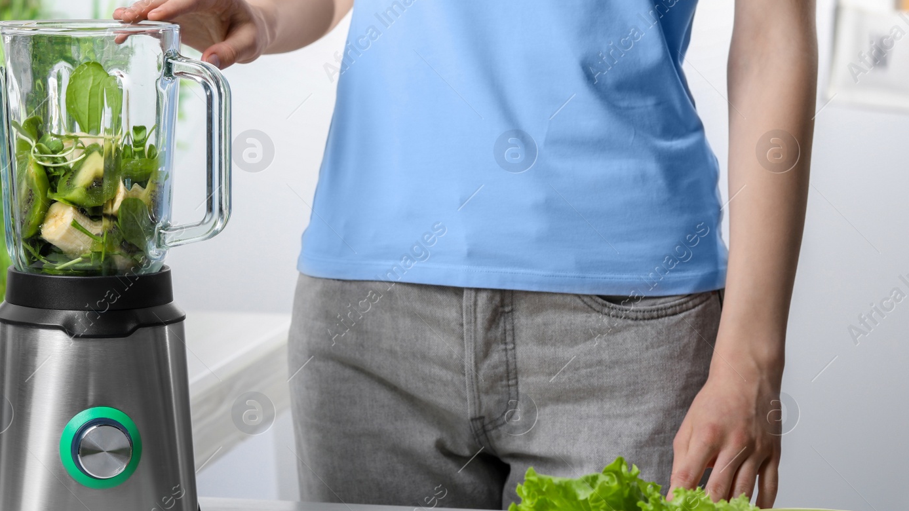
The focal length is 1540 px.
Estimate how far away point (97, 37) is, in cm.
113.2
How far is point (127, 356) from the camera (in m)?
1.109
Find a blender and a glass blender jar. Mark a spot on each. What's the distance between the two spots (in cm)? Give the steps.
Blender: at (94, 297), depth ≈ 109.9 cm
Glass blender jar: at (99, 144), depth ≈ 112.4 cm
Gap in the image plane ≈ 11.1 cm
Depth gap = 112.4 - 109.9 = 2.5 cm
Straight-line distance = sqrt(gap in the image plane^2 + depth gap^2) = sqrt(11.1^2 + 2.5^2) = 11.4 cm
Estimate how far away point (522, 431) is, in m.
1.303
